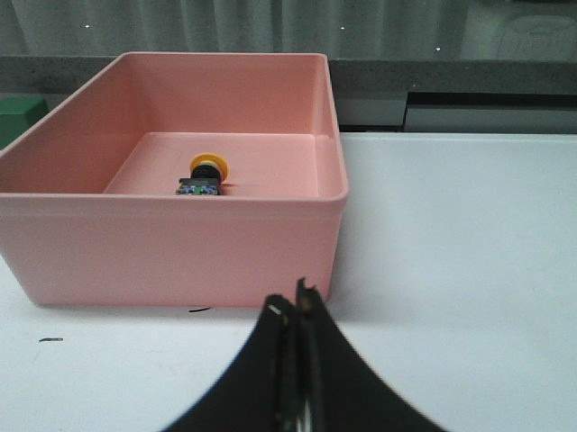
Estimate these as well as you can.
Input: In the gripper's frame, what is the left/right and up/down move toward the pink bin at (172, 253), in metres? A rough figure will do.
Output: 0.08m to the left, 0.06m down
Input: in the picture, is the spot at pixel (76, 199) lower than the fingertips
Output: no
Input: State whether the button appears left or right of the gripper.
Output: left
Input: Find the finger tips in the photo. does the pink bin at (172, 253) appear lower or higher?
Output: higher
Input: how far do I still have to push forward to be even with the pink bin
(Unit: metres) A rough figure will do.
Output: 0.16m
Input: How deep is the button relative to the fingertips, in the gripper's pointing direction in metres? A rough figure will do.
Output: 0.31m
